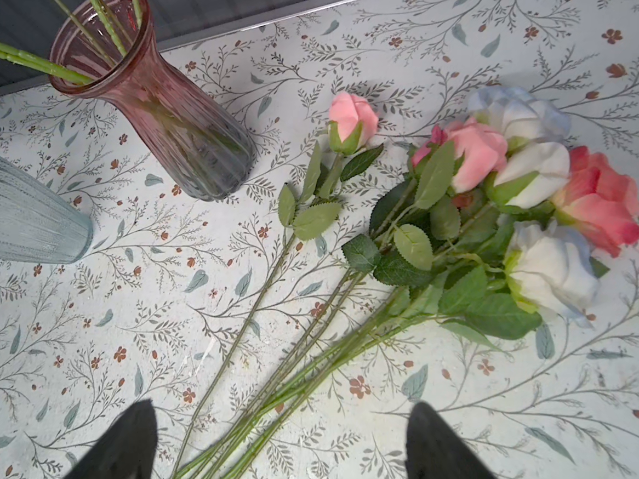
Question: Is the pink bud at (353, 117) inside 80 centimetres of the manipulator's finger tips? (yes/no)
Answer: Yes

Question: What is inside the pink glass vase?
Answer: Green stems are in the pink glass vase.

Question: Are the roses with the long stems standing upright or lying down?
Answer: They are lying down flat on the patterned surface.

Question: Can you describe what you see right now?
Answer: I see pink, white and pale blue roses with long green stems lying on a floral-patterned surface, near a pink glass vase with stems in it and a clear bluish glass vessel, with my two dark gripper fingertips at the bottom edge.

Question: How much do the fingers need to go left or right to get in line with the loose flowers at (416, 244)? Roughly is fine. Spell it out.
Answer: Right by twelve centimetres

